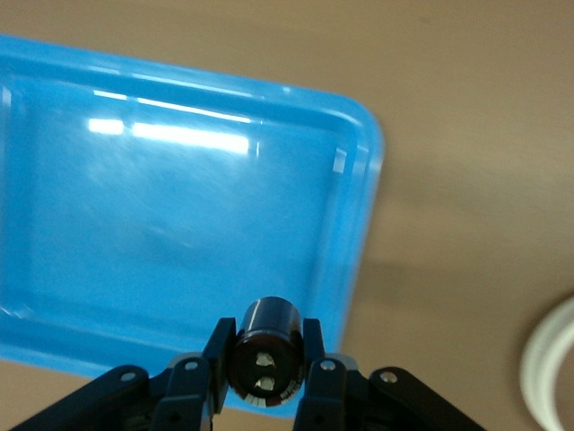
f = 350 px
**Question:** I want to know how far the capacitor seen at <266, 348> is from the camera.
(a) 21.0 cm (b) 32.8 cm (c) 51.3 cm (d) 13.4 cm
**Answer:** (d)

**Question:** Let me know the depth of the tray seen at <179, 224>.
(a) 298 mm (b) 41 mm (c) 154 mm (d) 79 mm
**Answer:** (a)

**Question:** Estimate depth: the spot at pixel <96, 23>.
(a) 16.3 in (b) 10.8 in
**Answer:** (b)

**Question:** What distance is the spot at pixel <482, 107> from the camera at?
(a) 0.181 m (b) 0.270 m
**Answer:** (b)

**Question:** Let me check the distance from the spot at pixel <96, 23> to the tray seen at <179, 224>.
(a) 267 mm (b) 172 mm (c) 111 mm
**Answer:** (b)

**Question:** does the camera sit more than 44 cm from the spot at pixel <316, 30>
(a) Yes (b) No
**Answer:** (b)

